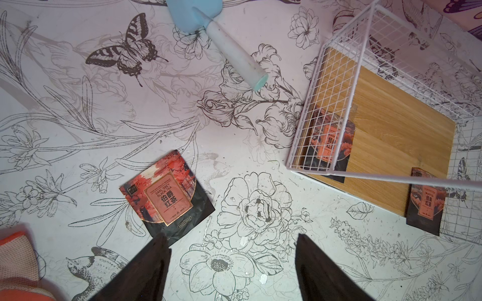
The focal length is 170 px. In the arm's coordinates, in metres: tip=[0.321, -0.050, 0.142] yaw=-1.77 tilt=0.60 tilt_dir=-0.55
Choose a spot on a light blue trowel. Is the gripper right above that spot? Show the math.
Light blue trowel: pixel (193, 14)
Going straight down, the gripper lands at: (210, 199)
Gap right in the image ≈ -0.027 m
Gap up in the image ≈ 0.228 m
Image right, in the arm's axes = (cos(yaw), sin(yaw)) = (cos(-1.77), sin(-1.77)) = (-0.198, -0.980)
Image up, in the arm's axes = (-sin(yaw), cos(yaw)) = (0.980, -0.198)
Move = gap right · image right + gap up · image up = -0.027 · (-0.198, -0.980) + 0.228 · (0.980, -0.198) = (0.229, -0.019) m
Goal = tip + move = (0.321, -0.050) + (0.229, -0.019) = (0.550, -0.069) m
Length of the move = √(0.229² + (-0.019)²) = 0.230 m
Lined up (within 0.02 m)? 0.230 ≥ 0.02, so no
